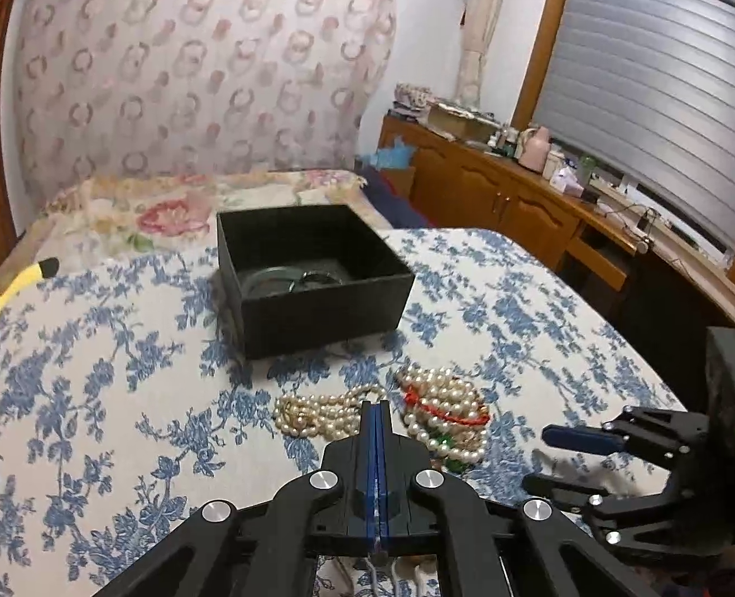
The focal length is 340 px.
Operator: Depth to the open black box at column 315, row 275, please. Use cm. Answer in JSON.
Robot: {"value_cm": 29.5}
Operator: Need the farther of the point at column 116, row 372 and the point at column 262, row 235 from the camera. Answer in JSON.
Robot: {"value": "point at column 262, row 235"}
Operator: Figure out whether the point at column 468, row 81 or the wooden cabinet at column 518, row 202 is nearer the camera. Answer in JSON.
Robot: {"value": "wooden cabinet at column 518, row 202"}
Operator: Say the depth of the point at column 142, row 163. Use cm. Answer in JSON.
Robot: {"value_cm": 156.1}
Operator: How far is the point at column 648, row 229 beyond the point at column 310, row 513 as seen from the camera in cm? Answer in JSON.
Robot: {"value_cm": 109.7}
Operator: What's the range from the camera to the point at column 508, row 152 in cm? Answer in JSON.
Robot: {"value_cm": 170.0}
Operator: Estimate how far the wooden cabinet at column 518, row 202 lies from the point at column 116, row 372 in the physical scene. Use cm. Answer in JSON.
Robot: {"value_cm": 156.3}
